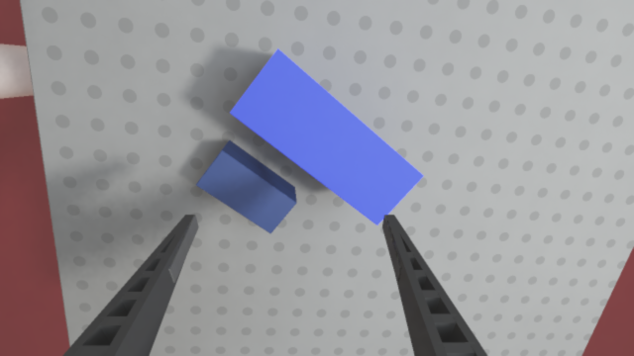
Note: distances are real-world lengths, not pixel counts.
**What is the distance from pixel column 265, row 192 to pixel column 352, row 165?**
3.0 inches

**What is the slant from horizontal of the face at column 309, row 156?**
0°

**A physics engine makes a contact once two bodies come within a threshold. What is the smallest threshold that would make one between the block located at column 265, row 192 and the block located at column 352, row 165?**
1.3 inches

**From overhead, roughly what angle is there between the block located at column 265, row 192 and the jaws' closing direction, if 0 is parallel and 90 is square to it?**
39°

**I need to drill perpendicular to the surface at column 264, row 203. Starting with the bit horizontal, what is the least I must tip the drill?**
90°

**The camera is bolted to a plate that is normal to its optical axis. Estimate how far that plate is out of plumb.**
71°

